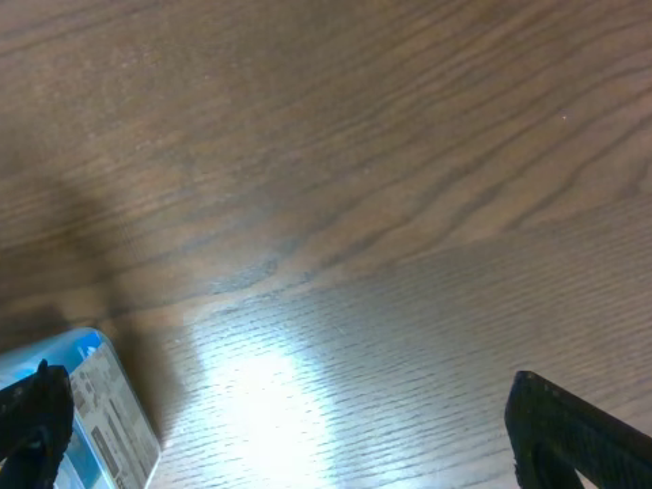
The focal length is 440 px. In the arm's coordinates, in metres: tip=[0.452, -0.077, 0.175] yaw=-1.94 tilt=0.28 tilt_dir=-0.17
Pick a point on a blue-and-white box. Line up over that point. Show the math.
Blue-and-white box: at (88, 421)
Spot straight below the gripper: (305, 253)
Gap right in the picture ~ -0.117 m
Gap up in the picture ~ -0.086 m
Picture right, in the arm's axes = (cos(yaw), sin(yaw)) = (cos(-1.94), sin(-1.94)) = (-0.361, -0.933)
Picture up, in the arm's axes = (-sin(yaw), cos(yaw)) = (0.933, -0.361)
Move = gap right * picture right + gap up * picture up = -0.117 * (-0.361, -0.933) + (-0.086) * (0.933, -0.361) = (-0.038, 0.140) m
Goal = tip + move = (0.452, -0.077) + (-0.038, 0.140) = (0.414, 0.063) m
Distance to move = sqrt((-0.038)**2 + 0.140**2) = 0.145 m
Lined up before the move (within 0.02 m)? 0.145 >= 0.02, so no
